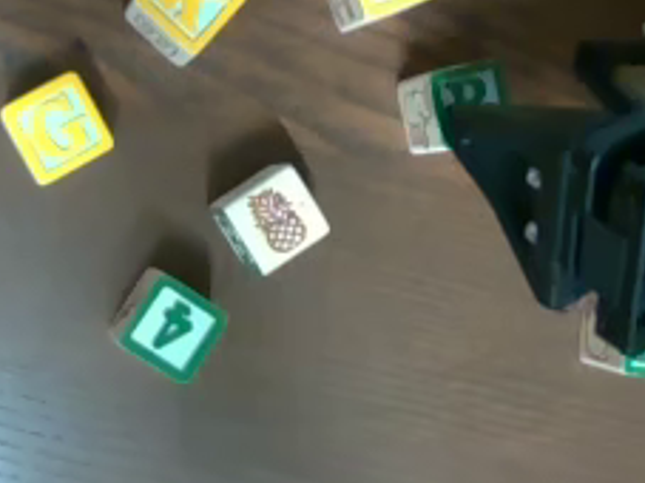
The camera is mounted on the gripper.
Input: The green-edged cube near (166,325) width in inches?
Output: Roughly 1.4 in.
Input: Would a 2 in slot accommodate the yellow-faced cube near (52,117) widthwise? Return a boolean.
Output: True
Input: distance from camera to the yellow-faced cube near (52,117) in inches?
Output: Roughly 12.5 in.
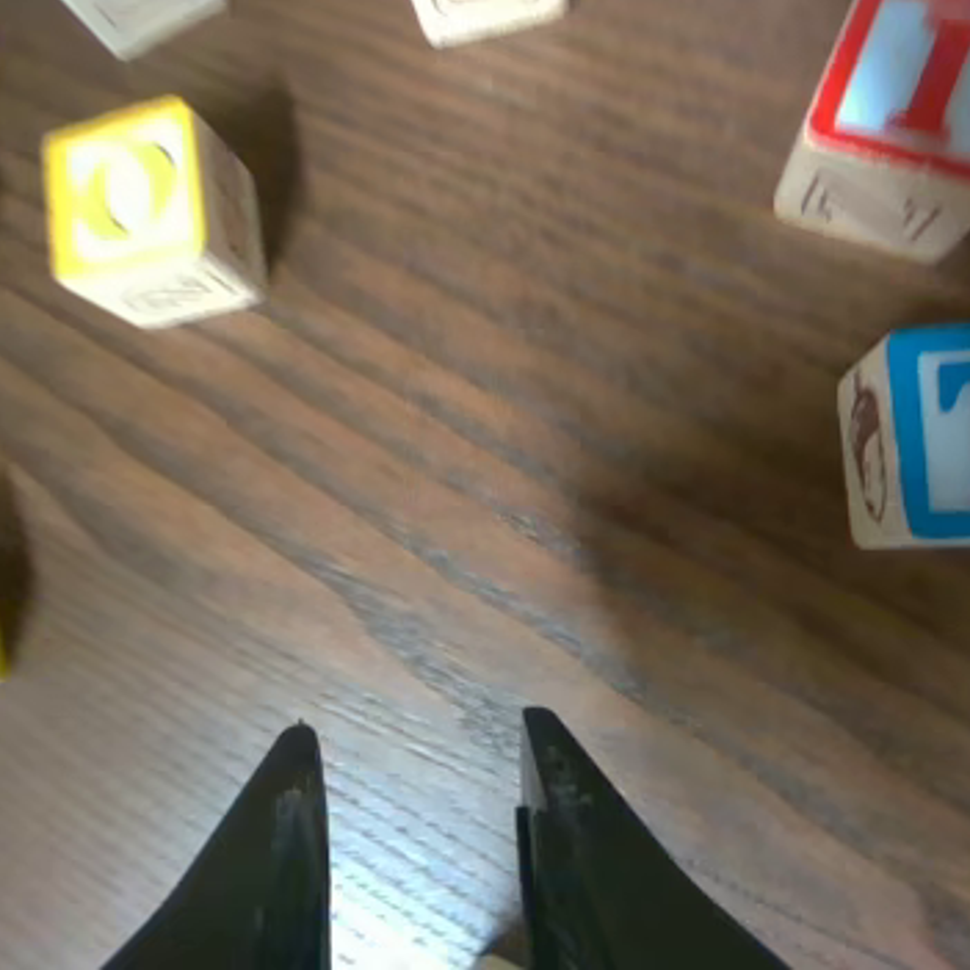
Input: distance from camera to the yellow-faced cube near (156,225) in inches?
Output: Roughly 6.3 in.
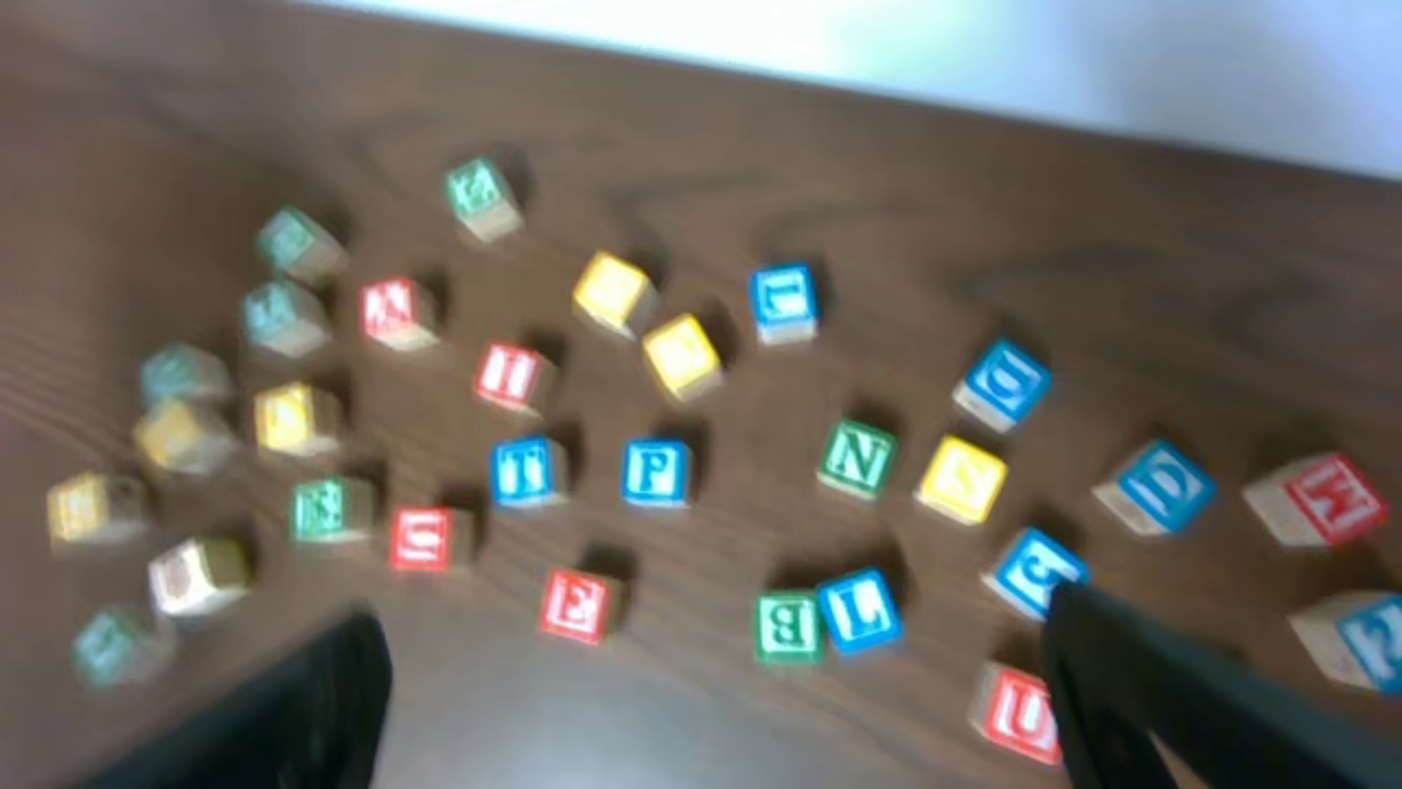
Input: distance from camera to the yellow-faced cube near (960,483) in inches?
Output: Roughly 12.8 in.
